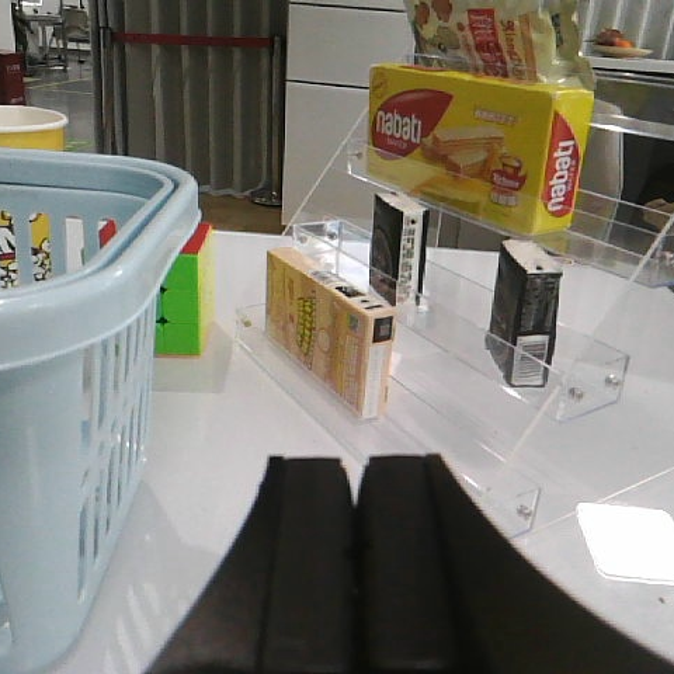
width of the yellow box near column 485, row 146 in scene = 9 centimetres
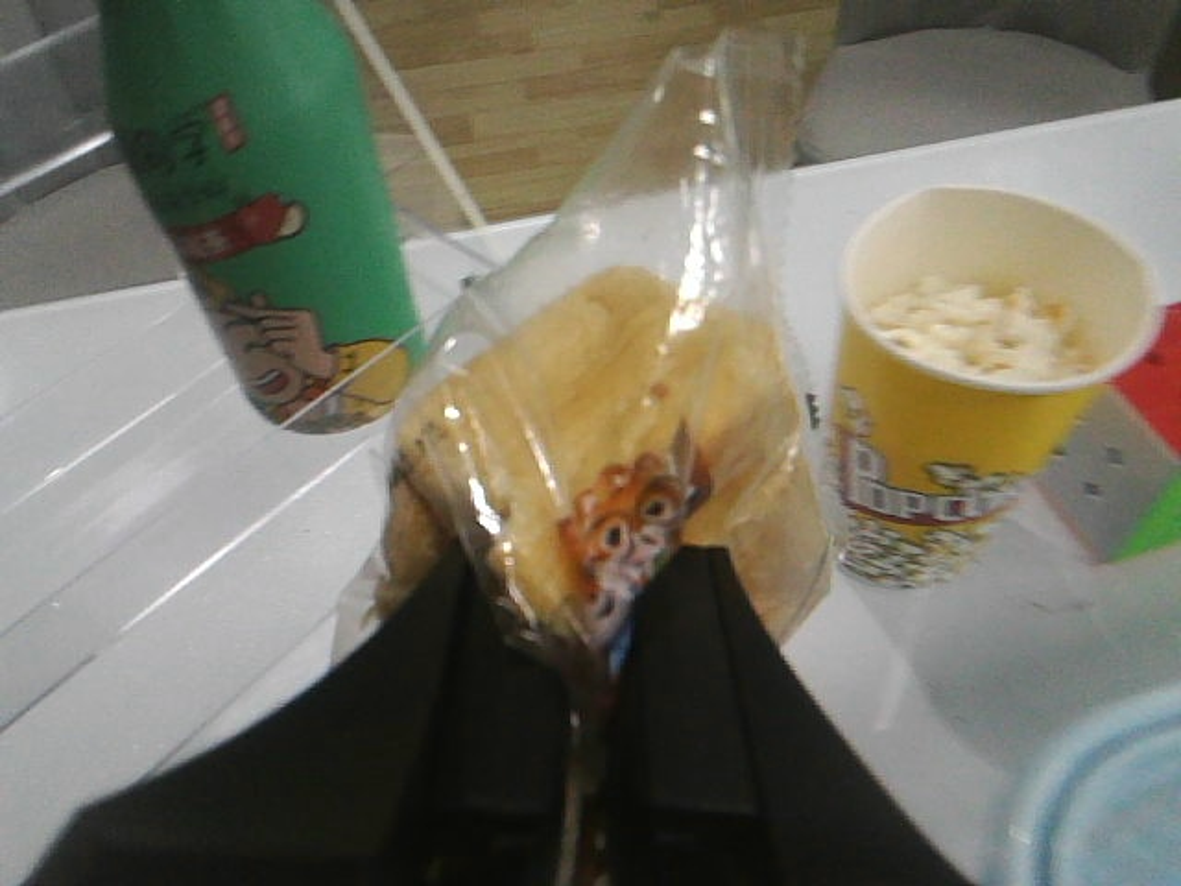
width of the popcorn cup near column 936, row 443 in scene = 11 centimetres
